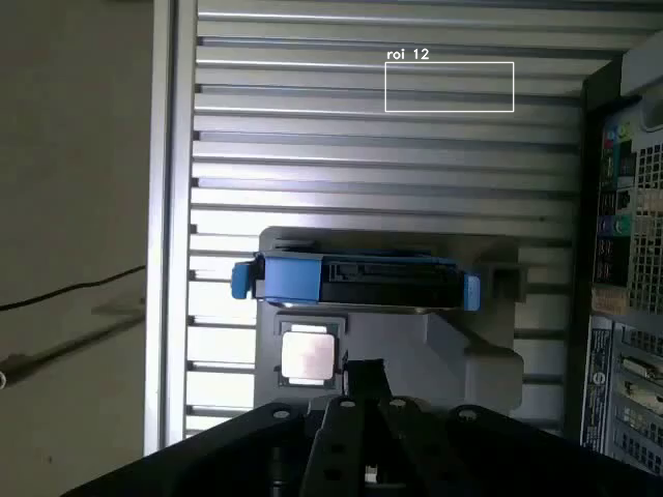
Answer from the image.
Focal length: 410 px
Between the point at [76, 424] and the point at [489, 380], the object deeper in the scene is the point at [76, 424].
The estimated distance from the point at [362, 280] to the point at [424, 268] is 0.030 m.
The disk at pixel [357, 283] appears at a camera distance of 0.192 m.
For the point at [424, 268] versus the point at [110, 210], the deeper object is the point at [110, 210].
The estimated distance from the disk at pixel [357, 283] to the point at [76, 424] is 1.299 m.
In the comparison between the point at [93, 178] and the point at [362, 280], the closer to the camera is the point at [362, 280].
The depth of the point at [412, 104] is 0.339 m.
